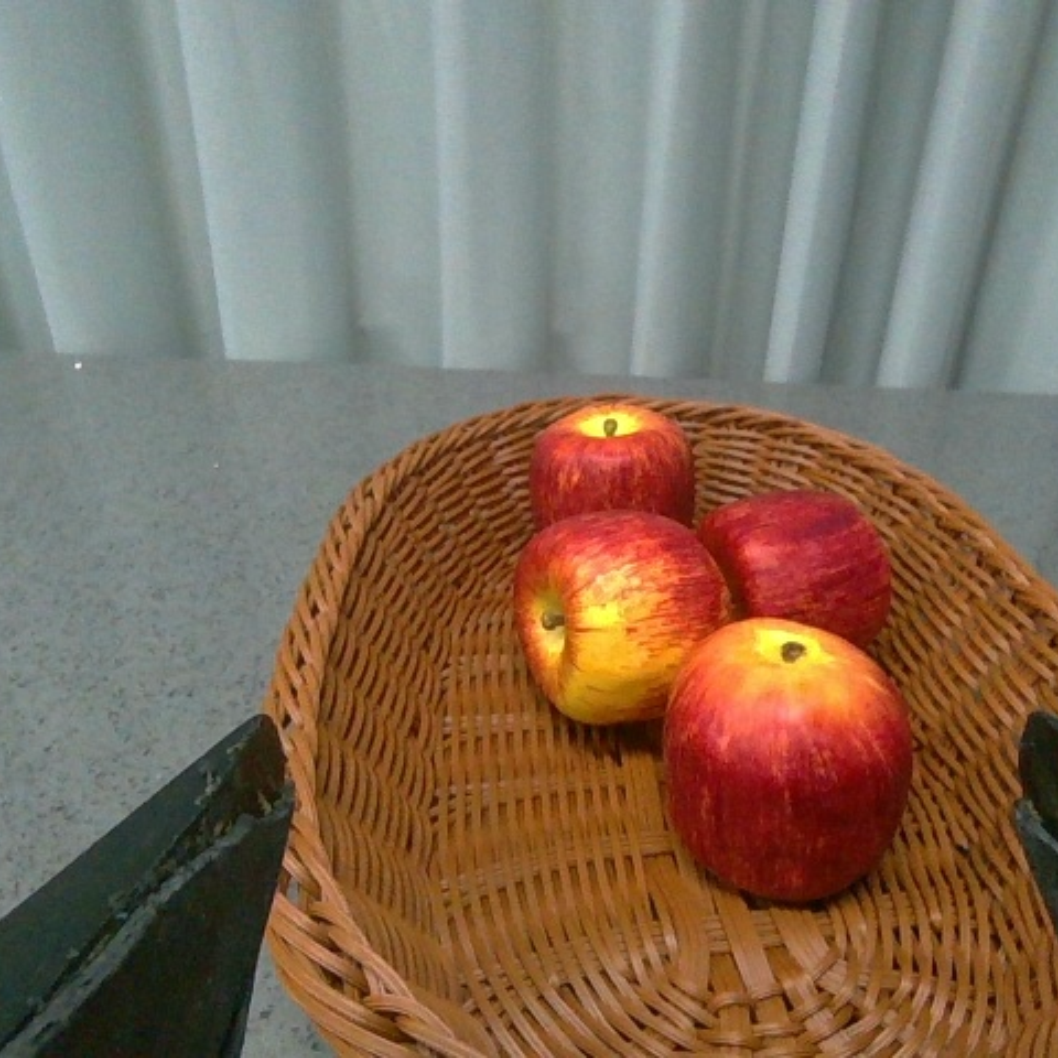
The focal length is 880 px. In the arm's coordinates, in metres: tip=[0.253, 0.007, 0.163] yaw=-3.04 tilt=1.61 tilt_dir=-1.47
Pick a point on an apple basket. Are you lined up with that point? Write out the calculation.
Apple basket: pixel (492, 893)
Spot straight below the gripper: below the image
Offset right in the image: about -0.024 m
Offset up in the image: about 0.090 m
Image right, in the arm's axes = (cos(yaw), sin(yaw)) = (cos(-3.04), sin(-3.04)) = (-0.995, -0.101)
Image up, in the arm's axes = (-sin(yaw), cos(yaw)) = (0.101, -0.995)
Move = offset right * image right + offset up * image up = -0.024 * (-0.995, -0.101) + 0.090 * (0.101, -0.995) = (0.033, -0.087) m
Goal = tip + move = (0.253, 0.007) + (0.033, -0.087) = (0.286, -0.080) m
Distance to move = sqrt(0.033^2 + (-0.087)^2) = 0.093 m
Lined up (within 0.02 m)? 0.093 >= 0.02, so no
